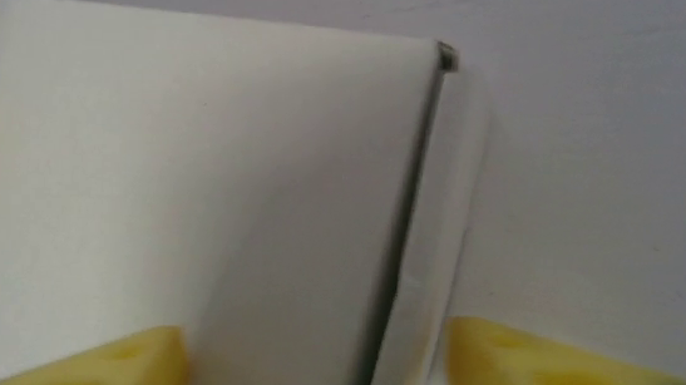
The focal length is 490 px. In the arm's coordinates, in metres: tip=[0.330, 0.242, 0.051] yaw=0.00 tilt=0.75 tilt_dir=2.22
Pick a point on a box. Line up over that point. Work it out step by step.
Box: at (191, 179)
Where the gripper would land: (309, 340)
Error right in the picture ~ -0.021 m
Error up in the picture ~ 0.032 m
Picture right, in the arm's axes = (cos(yaw), sin(yaw)) = (cos(0.00), sin(0.00)) = (1.000, 0.000)
Picture up, in the arm's axes = (-sin(yaw), cos(yaw)) = (0.000, 1.000)
Move = error right * picture right + error up * picture up = -0.021 * (1.000, 0.000) + 0.032 * (0.000, 1.000) = (-0.021, 0.032) m
Goal = tip + move = (0.330, 0.242) + (-0.021, 0.032) = (0.309, 0.274) m
Distance to move = sqrt((-0.021)**2 + 0.032**2) = 0.038 m
Lined up to begin with (within 0.02 m)? 0.038 >= 0.02, so no
